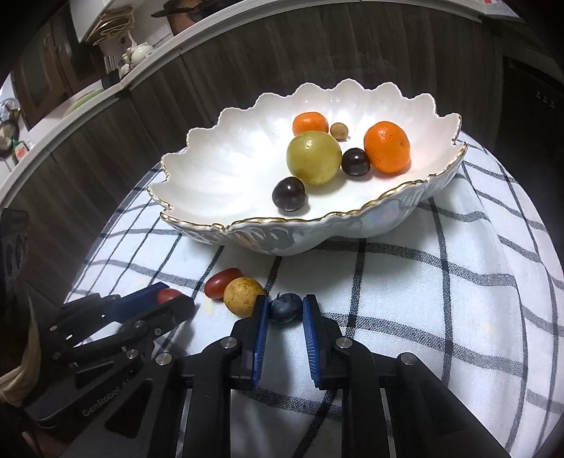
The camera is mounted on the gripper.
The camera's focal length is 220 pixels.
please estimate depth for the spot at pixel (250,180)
I'd say 9.0 in.
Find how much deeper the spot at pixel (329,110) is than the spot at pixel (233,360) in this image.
by 7.2 in
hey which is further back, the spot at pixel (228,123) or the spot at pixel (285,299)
The spot at pixel (228,123).
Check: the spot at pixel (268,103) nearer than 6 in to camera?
No
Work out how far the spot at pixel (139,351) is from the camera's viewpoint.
The depth is 3.1 in.
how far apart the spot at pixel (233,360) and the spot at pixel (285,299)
Just about 2.2 in.
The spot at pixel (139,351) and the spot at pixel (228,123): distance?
Somewhere around 11.0 in.
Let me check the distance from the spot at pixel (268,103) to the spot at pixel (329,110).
Straight line: 3.4 in.
